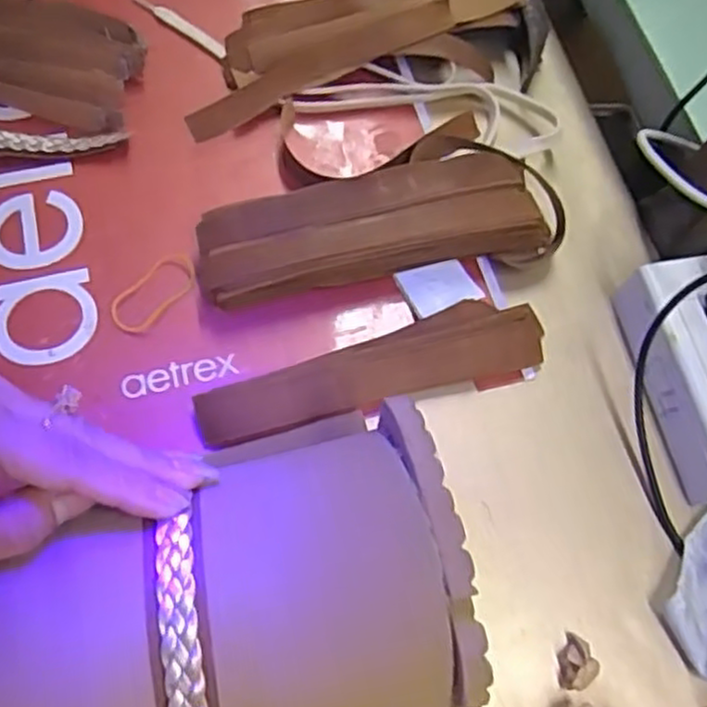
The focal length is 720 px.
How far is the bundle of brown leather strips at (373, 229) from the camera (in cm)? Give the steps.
Endpoints: (197, 260), (535, 200)
Physical size ≈ 18.8 cm
Size in the image = √((535 - 197)² + (260 - 200)²) = 343 px
Distance from the camera = focal length × physical size / size in the image = 720 × 18.8 / 343 = 39.5 cm
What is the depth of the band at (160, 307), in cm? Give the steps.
Endpoints: (116, 328), (192, 263)
Physical size ≈ 5.5 cm
Size in the image = √((192 - 116)² + (328 - 263)²) = 100 px
Distance from the camera = focal length × physical size / size in the image = 720 × 5.5 / 100 = 39.6 cm
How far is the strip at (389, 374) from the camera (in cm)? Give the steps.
Endpoints: (197, 427), (541, 323)
Physical size ≈ 18.6 cm
Size in the image = √((541 - 197)² + (427 - 323)²) = 359 px
Distance from the camera = focal length × physical size / size in the image = 720 × 18.6 / 359 = 37.3 cm
